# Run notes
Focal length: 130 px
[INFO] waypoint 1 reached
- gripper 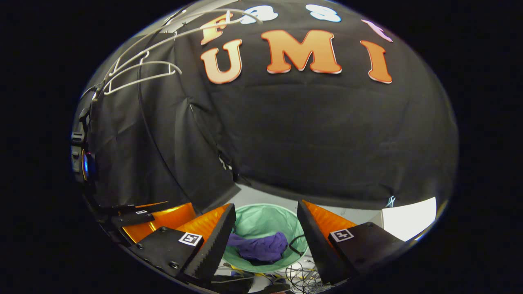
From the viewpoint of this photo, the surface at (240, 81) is 590 millimeters away.
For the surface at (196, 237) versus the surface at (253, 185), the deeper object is the surface at (253, 185).
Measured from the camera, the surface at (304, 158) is 688 millimeters away.
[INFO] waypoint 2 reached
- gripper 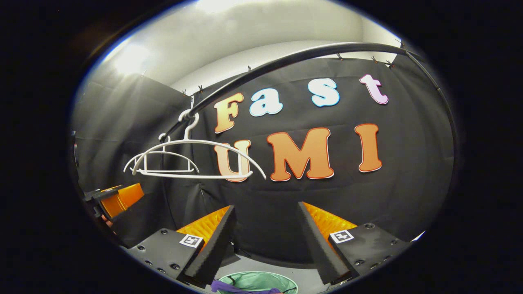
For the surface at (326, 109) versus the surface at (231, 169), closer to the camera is the surface at (326, 109).
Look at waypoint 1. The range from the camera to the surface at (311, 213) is 113 millimeters.
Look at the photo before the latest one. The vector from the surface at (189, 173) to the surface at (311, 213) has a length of 921 millimeters.
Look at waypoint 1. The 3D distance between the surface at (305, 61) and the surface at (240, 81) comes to 345 millimeters.
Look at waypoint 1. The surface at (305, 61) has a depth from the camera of 437 millimeters.
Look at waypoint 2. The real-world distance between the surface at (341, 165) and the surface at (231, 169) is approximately 668 millimeters.
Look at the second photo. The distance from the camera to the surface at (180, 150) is 849 millimeters.
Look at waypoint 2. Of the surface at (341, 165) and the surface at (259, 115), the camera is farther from the surface at (259, 115).
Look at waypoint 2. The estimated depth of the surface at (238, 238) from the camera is 736 millimeters.
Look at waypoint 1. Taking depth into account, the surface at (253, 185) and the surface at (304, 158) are 473 millimeters apart.
